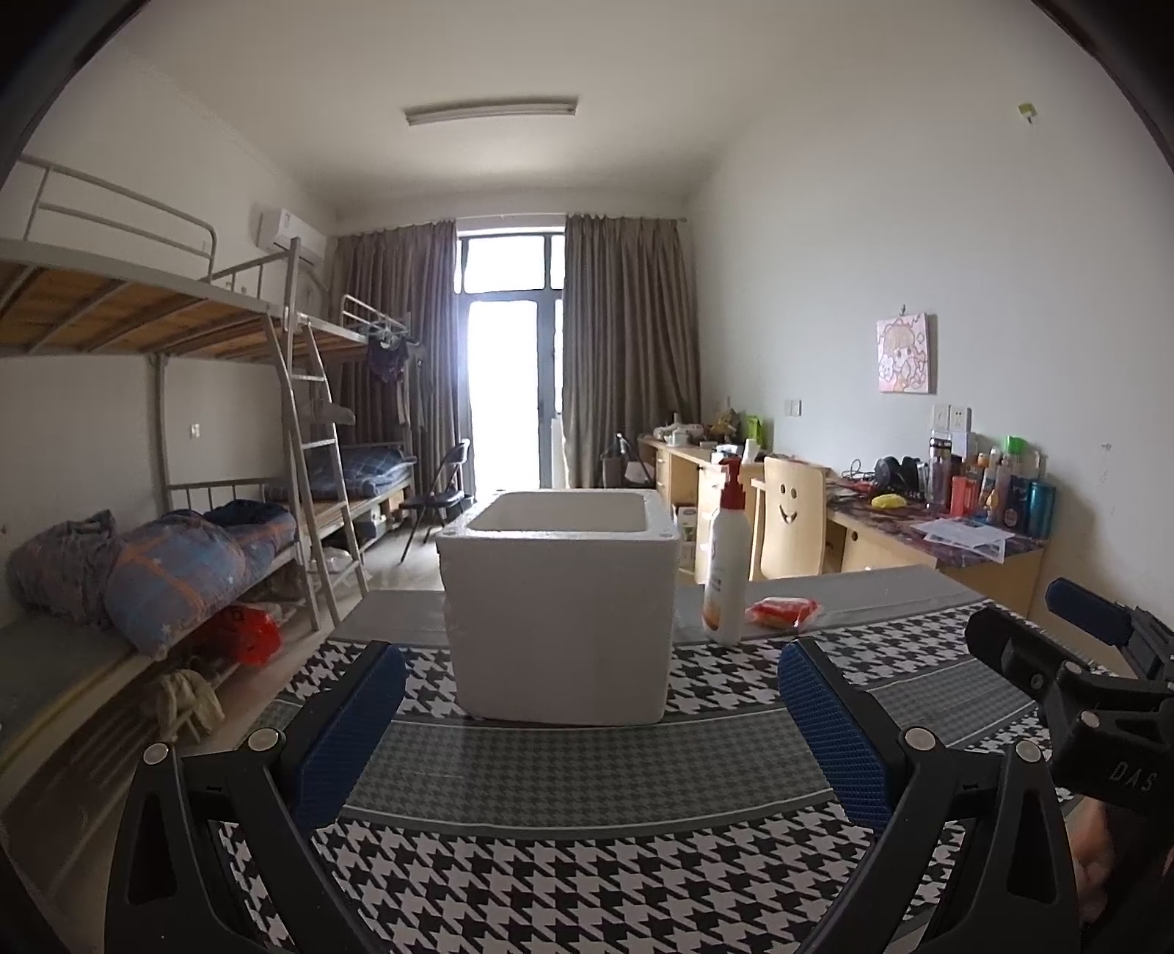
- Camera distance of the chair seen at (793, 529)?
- ~126.4 cm
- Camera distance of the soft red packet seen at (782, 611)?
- ~48.1 cm
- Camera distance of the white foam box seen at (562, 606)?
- ~30.9 cm
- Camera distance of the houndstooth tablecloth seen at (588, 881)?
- ~19.1 cm
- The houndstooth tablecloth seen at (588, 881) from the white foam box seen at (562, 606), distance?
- ~18.5 cm
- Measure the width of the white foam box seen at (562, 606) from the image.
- ~16.7 cm
